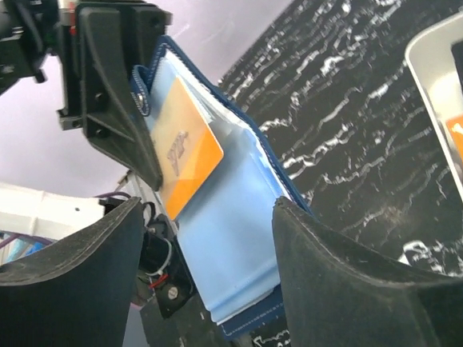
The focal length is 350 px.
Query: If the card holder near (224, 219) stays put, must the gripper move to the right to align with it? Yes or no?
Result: Yes
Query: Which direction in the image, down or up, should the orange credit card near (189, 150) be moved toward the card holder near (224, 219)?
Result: Down
